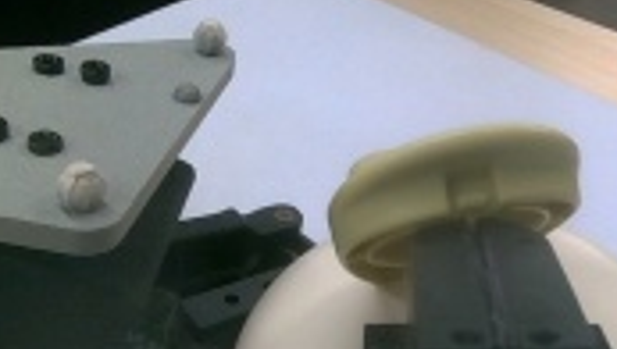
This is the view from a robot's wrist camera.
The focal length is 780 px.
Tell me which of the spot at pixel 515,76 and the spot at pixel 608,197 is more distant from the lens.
spot at pixel 515,76

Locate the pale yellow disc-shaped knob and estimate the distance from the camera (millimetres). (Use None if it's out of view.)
465,194, 103 millimeters

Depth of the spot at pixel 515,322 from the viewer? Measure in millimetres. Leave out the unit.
77

